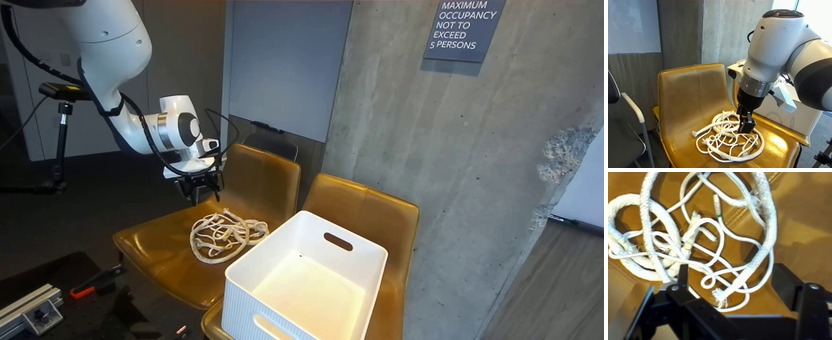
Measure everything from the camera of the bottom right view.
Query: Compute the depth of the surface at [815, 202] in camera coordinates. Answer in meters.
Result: 0.27 m.
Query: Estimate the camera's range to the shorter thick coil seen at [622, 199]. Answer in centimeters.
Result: 29 cm from the camera.
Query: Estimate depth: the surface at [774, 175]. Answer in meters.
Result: The camera is 0.26 m from the surface at [774, 175].
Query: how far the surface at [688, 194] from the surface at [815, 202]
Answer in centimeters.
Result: It's about 18 cm.
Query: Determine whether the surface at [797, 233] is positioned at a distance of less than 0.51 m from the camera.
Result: Yes
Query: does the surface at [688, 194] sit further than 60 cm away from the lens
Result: No
